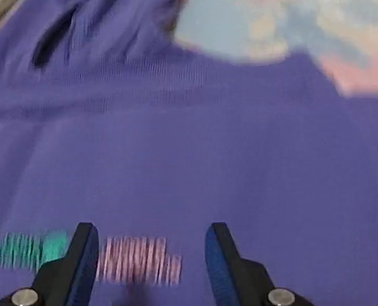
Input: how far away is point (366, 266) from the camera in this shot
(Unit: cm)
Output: 16.7 centimetres
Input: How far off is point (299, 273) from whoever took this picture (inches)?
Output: 6.7 inches
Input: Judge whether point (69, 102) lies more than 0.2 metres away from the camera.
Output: Yes
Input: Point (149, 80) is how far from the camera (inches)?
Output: 10.5 inches
